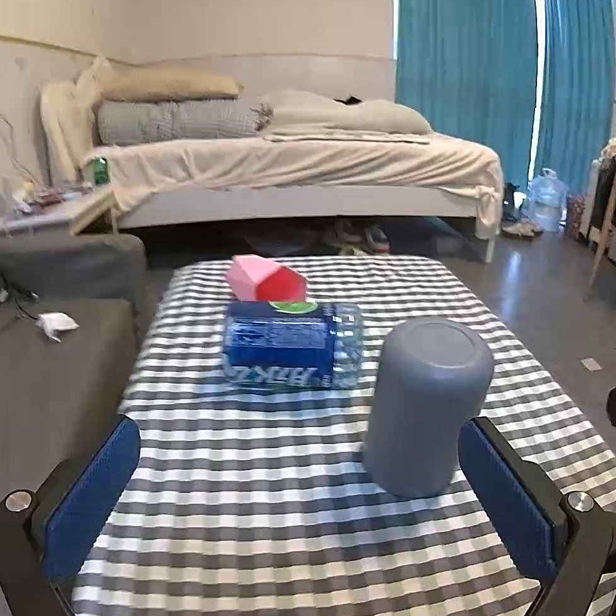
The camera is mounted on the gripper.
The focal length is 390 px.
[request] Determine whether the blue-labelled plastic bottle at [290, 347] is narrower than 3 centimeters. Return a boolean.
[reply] false
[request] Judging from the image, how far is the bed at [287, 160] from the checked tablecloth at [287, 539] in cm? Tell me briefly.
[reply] About 158.8 centimeters.
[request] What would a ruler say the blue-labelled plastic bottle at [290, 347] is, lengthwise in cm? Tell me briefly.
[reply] Roughly 11.0 centimeters.
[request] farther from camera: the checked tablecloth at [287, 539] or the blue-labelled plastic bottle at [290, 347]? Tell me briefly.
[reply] The blue-labelled plastic bottle is further away.
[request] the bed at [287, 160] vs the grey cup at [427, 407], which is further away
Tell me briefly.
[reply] The bed is the more distant one.
